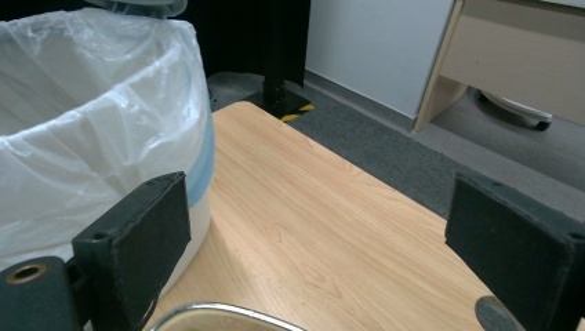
Work out how far the spot at (144, 51) is from the camera's viewpoint. Answer in meters. Roughly is fine.
0.3m
